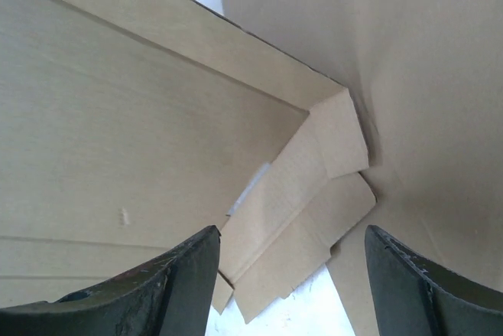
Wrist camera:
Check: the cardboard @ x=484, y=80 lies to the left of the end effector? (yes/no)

no

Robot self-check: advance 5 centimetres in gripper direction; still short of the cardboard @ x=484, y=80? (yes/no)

no

